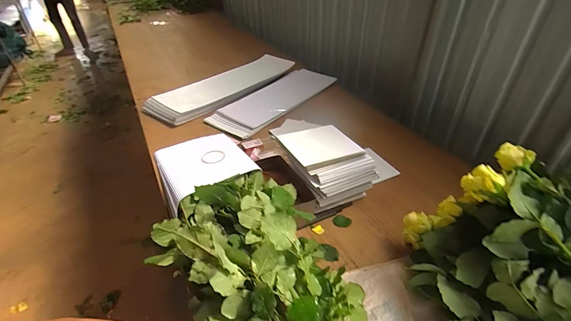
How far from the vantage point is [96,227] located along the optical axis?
191.5 centimetres

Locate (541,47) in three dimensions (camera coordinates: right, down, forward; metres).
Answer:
(0.736, -0.324, 0.853)

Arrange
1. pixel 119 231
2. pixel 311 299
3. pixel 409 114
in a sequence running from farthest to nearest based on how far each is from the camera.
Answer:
pixel 119 231, pixel 409 114, pixel 311 299

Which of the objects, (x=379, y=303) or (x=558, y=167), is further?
(x=558, y=167)

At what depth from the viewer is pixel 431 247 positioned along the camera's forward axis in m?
0.607

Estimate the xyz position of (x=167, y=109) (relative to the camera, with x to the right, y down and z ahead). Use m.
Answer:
(-0.474, -0.206, 1.191)

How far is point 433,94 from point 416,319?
2.967ft

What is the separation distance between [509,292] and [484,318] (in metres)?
0.070

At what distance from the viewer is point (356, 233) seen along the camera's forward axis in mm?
758

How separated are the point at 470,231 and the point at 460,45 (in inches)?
29.74

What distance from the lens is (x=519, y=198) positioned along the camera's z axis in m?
0.487

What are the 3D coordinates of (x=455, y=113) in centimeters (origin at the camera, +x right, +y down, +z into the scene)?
(64.5, -17.9, 112.7)

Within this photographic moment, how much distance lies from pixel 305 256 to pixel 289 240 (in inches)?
1.93

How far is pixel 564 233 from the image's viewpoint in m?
0.464

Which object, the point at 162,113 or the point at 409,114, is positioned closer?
the point at 162,113

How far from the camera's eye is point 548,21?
0.813m

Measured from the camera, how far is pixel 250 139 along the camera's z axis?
1097 mm

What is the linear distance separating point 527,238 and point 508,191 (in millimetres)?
77

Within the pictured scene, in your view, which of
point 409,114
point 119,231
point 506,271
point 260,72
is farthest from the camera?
point 119,231

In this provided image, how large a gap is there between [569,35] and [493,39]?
7.59 inches

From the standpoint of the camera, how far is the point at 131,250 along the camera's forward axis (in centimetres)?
181.0

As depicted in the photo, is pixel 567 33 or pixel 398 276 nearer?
pixel 398 276

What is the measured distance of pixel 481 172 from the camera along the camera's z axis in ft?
1.674
